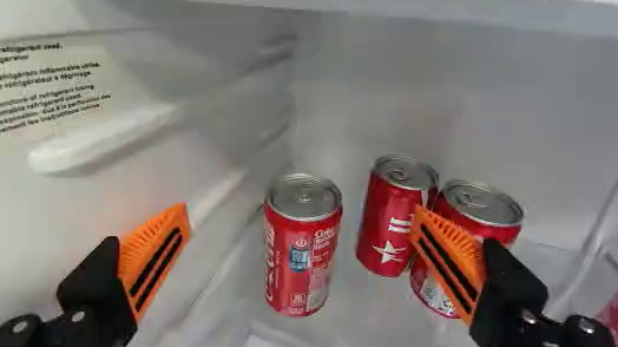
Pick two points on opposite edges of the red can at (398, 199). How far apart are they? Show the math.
True size ≈ 10.8 cm
Edges: (380, 274), (409, 158)
Apparent size = √((409 - 380)² + (274 - 158)²) = 120 px
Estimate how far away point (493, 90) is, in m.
0.307
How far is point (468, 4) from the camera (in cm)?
6.9
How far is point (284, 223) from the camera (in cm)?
18.4
